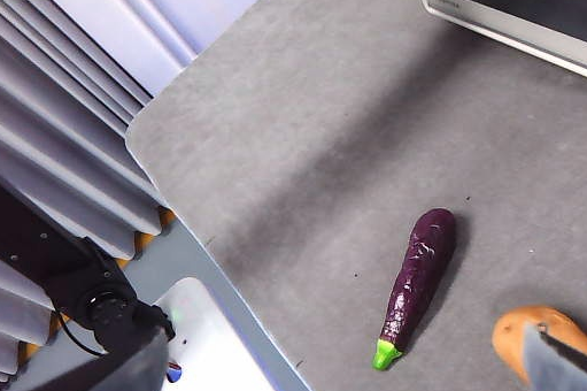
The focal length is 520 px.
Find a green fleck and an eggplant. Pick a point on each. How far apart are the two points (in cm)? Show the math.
Green fleck: at (387, 352), depth ≈ 48.2 cm
Eggplant: at (431, 245), depth ≈ 49.5 cm
Gap in the image plane ≈ 10.8 cm
Depth gap = 49.5 − 48.2 = 1.3 cm
Straight-line distance = √(gap in the image plane² + depth gap²) = √(10.8² + 1.3²) = 10.9 cm
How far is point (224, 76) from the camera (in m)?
0.800
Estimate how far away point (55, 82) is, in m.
1.380
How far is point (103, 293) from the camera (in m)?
0.530
